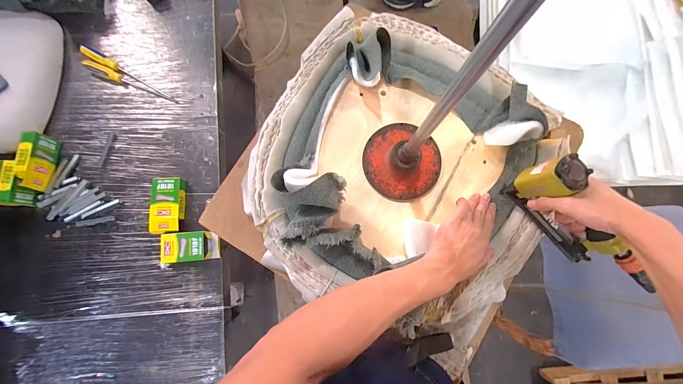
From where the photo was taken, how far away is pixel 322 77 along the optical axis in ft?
1.911

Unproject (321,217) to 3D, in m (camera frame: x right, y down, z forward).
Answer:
(-0.032, 0.041, 0.464)

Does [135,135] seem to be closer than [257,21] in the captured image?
Yes

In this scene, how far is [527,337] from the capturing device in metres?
1.051

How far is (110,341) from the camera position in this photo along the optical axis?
75.9 cm

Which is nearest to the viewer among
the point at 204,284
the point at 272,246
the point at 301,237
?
the point at 301,237

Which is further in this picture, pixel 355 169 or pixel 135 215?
pixel 135 215

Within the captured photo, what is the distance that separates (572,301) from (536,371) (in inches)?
34.84

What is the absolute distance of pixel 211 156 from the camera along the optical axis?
0.844 meters

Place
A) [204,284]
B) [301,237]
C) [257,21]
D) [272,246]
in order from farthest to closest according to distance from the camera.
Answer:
[257,21], [204,284], [272,246], [301,237]

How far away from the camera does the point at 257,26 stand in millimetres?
1479

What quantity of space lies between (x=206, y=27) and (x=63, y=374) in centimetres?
100.9

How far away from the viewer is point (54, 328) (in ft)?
2.492

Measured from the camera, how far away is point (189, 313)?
783 mm

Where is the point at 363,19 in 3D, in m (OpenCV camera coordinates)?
(0.045, -0.353, 0.601)

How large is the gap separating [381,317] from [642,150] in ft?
5.298

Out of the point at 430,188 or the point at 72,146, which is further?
the point at 72,146

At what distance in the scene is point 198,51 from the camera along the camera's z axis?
901 mm

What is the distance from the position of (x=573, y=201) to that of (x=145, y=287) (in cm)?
95.2

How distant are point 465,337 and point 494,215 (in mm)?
237

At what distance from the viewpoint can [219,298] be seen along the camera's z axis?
0.782m

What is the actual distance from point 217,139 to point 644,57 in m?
1.779

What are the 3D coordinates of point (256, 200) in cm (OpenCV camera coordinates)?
(-15.7, 1.5, 54.3)
